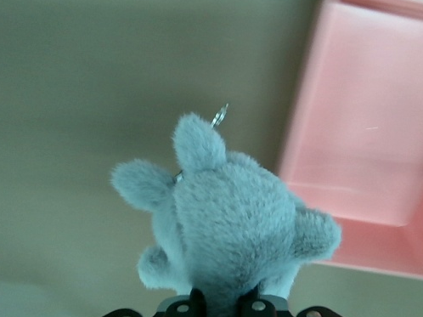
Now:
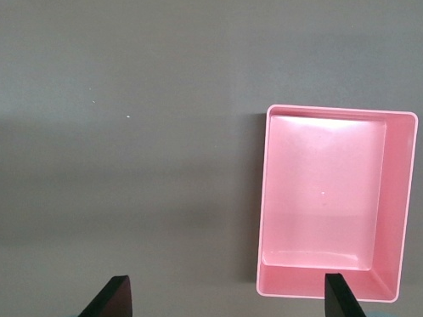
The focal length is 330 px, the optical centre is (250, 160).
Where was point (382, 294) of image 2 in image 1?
[415, 264]
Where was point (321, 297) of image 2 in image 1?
[345, 261]
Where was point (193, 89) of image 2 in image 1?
out of view
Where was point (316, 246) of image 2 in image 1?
[346, 190]
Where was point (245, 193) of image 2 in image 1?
[267, 112]
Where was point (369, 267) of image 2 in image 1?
[404, 221]
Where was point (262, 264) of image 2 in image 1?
hidden
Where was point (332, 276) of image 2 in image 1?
on the gripper
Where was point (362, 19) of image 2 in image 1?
out of view
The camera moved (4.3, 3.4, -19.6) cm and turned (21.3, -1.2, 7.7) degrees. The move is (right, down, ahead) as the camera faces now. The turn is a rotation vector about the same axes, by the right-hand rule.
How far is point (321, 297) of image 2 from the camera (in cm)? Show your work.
Match in image 1: (345, 261)
Lens distortion: small
Corrected for the turn = (345, 261) rotated by (-21.3, 1.2, -7.7) degrees = (398, 403)
Parallax in y = 403 - 297 = 106 px
Pixels from centre = 403 - 160 = 243 px
Depth = (focal length · move down - pixels from centre · move ahead) / parallax = (330 · 3.4 - 243 · (-19.6)) / 106 = (1122 - (-4762.8)) / 106 = 5884.8 / 106 = 55.5 cm
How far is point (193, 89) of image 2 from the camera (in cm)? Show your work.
Match in image 1: out of view, so can't triangulate
Depth by eye ≈ 61.5 cm
